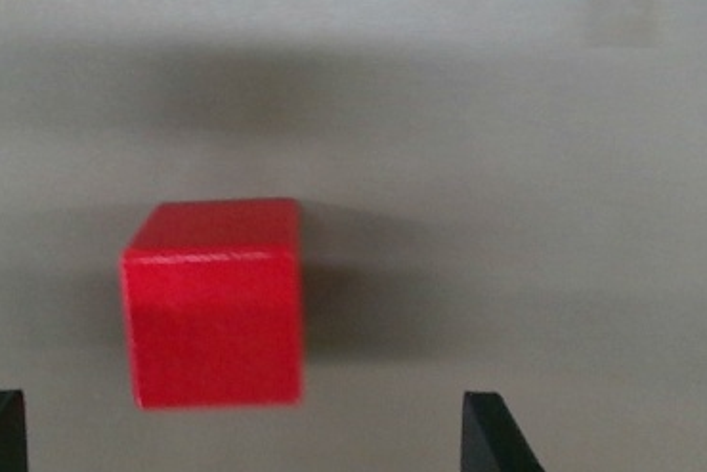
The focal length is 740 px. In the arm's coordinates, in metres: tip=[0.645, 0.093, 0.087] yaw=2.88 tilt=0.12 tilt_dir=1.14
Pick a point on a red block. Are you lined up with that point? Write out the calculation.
Red block: at (214, 302)
Where the gripper would land: (257, 328)
Gap right in the picture ≈ -0.011 m
Gap up in the picture ≈ 0.007 m
Picture right, in the arm's axes = (cos(yaw), sin(yaw)) = (cos(2.88), sin(2.88)) = (-0.966, 0.259)
Picture up, in the arm's axes = (-sin(yaw), cos(yaw)) = (-0.259, -0.966)
Move = gap right * picture right + gap up * picture up = -0.011 * (-0.966, 0.259) + 0.007 * (-0.259, -0.966) = (0.009, -0.010) m
Target = tip + move = (0.645, 0.093) + (0.009, -0.010) = (0.654, 0.083) m
Distance to move = sqrt(0.009^2 + (-0.010)^2) = 0.013 m
Lined up (within 0.02 m)? 0.013 < 0.02, so yes
